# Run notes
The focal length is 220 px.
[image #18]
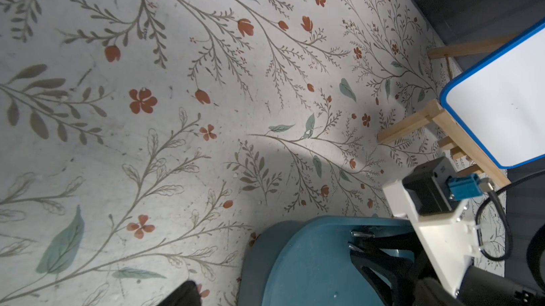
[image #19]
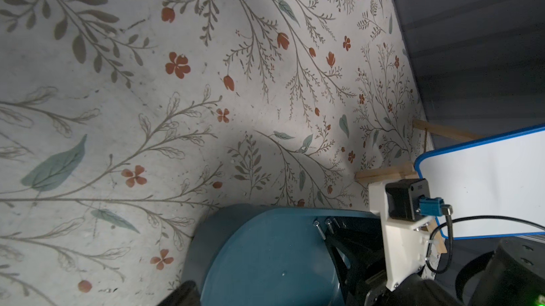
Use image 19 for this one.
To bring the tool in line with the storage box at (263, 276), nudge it left.
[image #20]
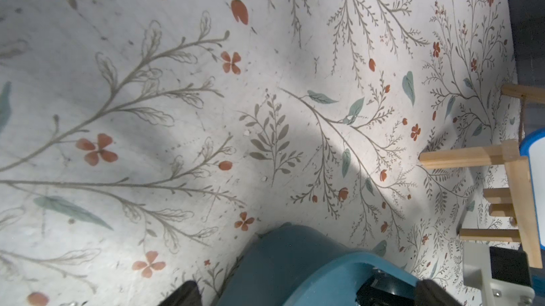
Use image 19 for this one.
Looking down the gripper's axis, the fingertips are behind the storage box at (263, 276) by 9.8 cm.
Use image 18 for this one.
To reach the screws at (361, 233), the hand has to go right.
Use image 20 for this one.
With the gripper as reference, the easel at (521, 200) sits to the right.
